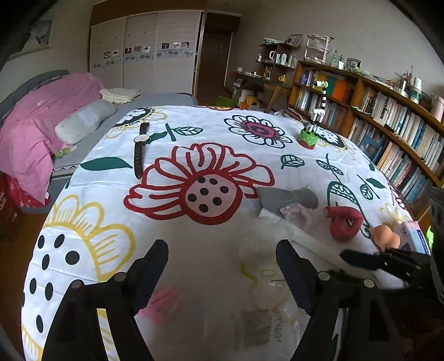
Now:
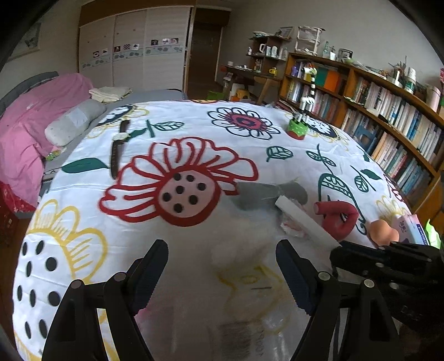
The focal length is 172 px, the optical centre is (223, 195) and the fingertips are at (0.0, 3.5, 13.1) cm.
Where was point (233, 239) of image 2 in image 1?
[254, 237]
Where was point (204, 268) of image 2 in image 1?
[229, 262]
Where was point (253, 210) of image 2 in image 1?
[271, 212]
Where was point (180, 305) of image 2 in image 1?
[208, 294]
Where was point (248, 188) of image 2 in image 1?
[266, 193]
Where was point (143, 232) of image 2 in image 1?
[170, 229]
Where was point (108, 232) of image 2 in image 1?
[135, 228]
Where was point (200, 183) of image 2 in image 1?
[223, 186]
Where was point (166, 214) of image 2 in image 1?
[193, 213]
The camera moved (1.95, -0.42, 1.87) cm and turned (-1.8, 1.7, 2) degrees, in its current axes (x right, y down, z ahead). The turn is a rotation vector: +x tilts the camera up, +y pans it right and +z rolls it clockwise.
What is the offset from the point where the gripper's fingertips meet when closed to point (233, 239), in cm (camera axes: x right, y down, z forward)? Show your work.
Match in image 1: (254, 237)
Lens distortion: small
Without the rotation = (254, 237) rotated by (1.8, -1.7, -2) degrees = (250, 230)
Disparity in x = 250 - 233 = 17 px
Pixels from centre = 250 - 223 = 27 px
Depth = (focal length × move right - pixels from centre × move ahead) / disparity = (172 × 1.95 - 27 × 1.87) / 17 = (335.4 - 50.49) / 17 = 284.91 / 17 = 16.8 cm
Right of the camera = (x - centre x) × depth / focal length = (233 - 223) × 16.8 / 172 = 1.0 cm
Down from the camera = (y - centre y) × depth / focal length = (239 - 195) × 16.8 / 172 = 4.3 cm
From the fingertips = (right, down, depth) - fingertips = (1.0, 4.3, 16.8) - (0.0, 3.5, 13.1) = (1.0, 0.8, 3.7) cm
If I closed now, would that point be between the fingertips? no
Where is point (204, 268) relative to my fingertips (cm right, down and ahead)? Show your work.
Match in image 1: (229, 262)
Lens distortion: too large to triangulate
Depth ≈ 13.6 cm
Right of the camera ≈ -1.6 cm
Down from the camera ≈ 6.1 cm
From the fingertips = (right, down, depth) - fingertips = (-1.6, 6.1, 13.6) - (0.0, 3.5, 13.1) = (-1.6, 2.6, 0.5) cm
If I closed now, would that point be between the fingertips? no
